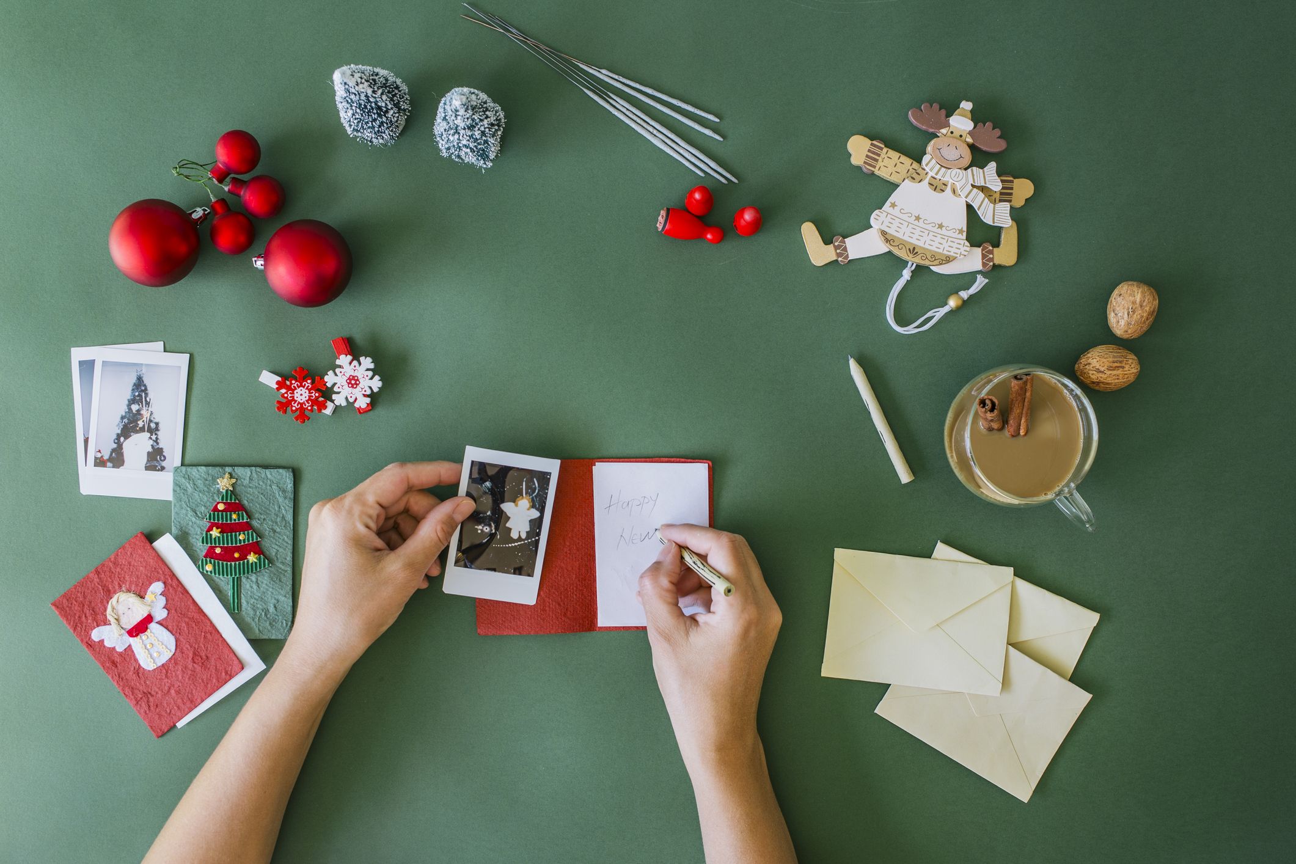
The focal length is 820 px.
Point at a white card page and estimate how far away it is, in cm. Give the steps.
Pixel: (216, 617)
Edges: (168, 534), (236, 689)
Apparent span = √((236 − 168)² + (689 − 534)²) = 169 px
Physical span ≈ 10.3 cm
Distance from the camera = focal length × physical span / apparent span = 820 × 10.3 / 169 = 50.0 cm
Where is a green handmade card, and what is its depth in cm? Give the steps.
Pixel: (240, 541)
Edges: (211, 467), (277, 638)
Apparent span = √((277 − 211)² + (638 − 467)²) = 183 px
Physical span ≈ 11.1 cm
Distance from the camera = focal length × physical span / apparent span = 820 × 11.1 / 183 = 49.7 cm
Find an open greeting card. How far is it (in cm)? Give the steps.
Pixel: (604, 544)
Edges: (498, 635), (684, 459)
Apparent span = √((684 − 498)² + (635 − 459)²) = 256 px
Physical span ≈ 15.4 cm
Distance from the camera = focal length × physical span / apparent span = 820 × 15.4 / 256 = 49.3 cm
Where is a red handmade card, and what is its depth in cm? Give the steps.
Pixel: (568, 563)
Edges: (519, 635), (635, 459)
Apparent span = √((635 − 519)² + (635 − 459)²) = 211 px
Physical span ≈ 12.7 cm
Distance from the camera = focal length × physical span / apparent span = 820 × 12.7 / 211 = 49.4 cm
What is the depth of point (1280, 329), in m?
0.49
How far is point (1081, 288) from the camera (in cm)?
49.3
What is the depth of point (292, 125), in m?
0.49
